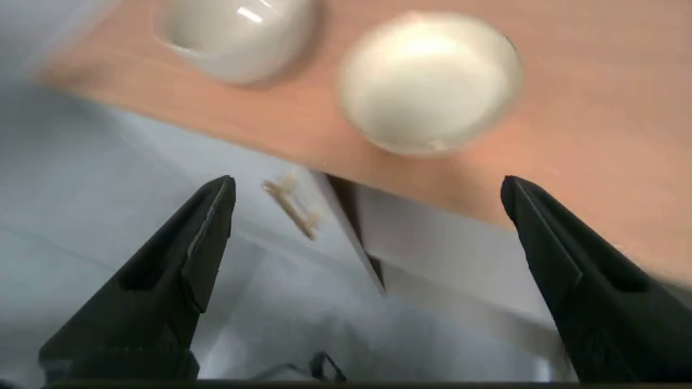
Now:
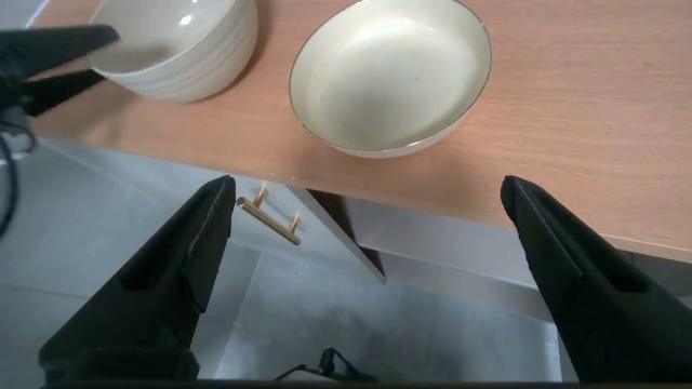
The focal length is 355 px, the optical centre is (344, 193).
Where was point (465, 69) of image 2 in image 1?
[496, 89]
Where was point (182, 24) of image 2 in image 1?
[243, 18]
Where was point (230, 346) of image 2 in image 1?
[223, 339]
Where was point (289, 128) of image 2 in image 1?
[328, 121]
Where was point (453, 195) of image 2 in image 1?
[472, 196]
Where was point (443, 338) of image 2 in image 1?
[434, 361]
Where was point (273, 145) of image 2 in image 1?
[311, 134]
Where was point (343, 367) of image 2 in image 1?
[332, 373]
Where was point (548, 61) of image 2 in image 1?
[572, 92]
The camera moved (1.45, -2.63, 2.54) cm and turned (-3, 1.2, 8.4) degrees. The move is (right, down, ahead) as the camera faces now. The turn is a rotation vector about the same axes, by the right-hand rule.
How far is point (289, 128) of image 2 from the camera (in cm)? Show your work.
Same point in image 1: (328, 121)
Lens distortion: small
Without the rotation = (328, 121) rotated by (3, -1.2, -8.4) degrees = (308, 105)
Parallax in y = 105 - 128 = -23 px
Pixels from centre = 105 - 193 = -88 px
Depth = (focal length × move down - pixels from centre × move ahead) / parallax = (355 × (-2.63) - (-88) × 2.54) / (-23) = (-933.65 - (-223.52)) / (-23) = -710.13 / (-23) = 30.9 cm
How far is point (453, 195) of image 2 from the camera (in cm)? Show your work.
Same point in image 1: (472, 196)
Lens distortion: small
Without the rotation = (472, 196) rotated by (3, -1.2, -8.4) degrees = (462, 159)
Parallax in y = 159 - 195 = -36 px
Pixels from centre = 159 - 193 = -34 px
Depth = (focal length × move down - pixels from centre × move ahead) / parallax = (355 × (-2.63) - (-34) × 2.54) / (-36) = (-933.65 - (-86.36)) / (-36) = -847.29 / (-36) = 23.5 cm
